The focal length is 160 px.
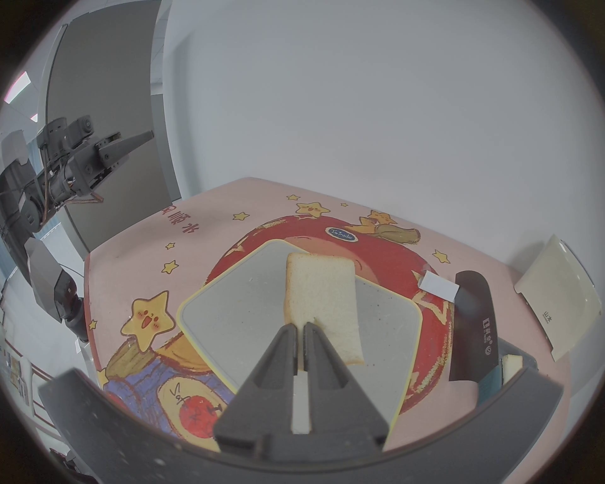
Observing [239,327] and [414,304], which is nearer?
[239,327]

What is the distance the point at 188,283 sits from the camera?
0.671 feet

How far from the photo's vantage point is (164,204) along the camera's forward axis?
64.1 centimetres

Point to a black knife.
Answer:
(474, 324)

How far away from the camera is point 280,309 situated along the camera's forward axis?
18.5 cm

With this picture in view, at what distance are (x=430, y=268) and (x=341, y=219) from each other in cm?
21.4

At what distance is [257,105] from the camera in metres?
0.44

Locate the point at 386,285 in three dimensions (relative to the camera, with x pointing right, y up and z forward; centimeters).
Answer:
(12.5, -6.5, 22.2)

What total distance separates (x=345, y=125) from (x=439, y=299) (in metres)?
0.43

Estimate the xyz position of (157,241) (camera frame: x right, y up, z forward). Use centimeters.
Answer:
(-30.2, 0.0, 27.2)

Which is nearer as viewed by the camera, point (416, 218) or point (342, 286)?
point (342, 286)

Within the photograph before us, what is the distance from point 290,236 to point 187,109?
965mm

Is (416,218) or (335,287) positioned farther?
(416,218)

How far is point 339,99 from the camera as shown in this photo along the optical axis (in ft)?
1.06

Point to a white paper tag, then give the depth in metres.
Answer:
(440, 286), 0.194 metres

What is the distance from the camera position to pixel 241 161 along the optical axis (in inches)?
23.69

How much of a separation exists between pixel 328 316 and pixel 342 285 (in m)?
0.02

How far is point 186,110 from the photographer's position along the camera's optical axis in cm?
61.6

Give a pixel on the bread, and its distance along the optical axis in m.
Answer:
[321,300], 0.100 m

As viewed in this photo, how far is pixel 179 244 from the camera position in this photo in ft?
0.89
